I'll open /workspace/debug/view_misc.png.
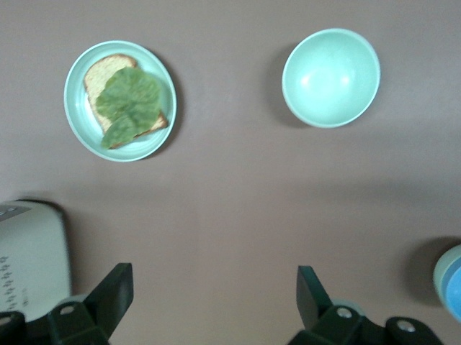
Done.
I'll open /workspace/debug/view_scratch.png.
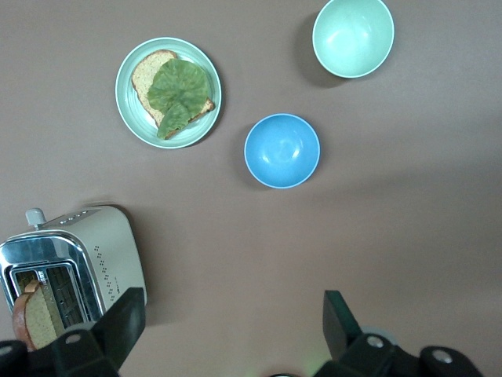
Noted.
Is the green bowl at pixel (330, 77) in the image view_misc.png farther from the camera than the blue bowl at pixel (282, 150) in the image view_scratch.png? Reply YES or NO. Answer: NO
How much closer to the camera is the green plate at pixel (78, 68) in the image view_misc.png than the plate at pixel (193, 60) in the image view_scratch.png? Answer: 8.8 centimeters
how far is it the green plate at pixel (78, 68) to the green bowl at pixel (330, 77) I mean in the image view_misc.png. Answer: 42.0 centimeters
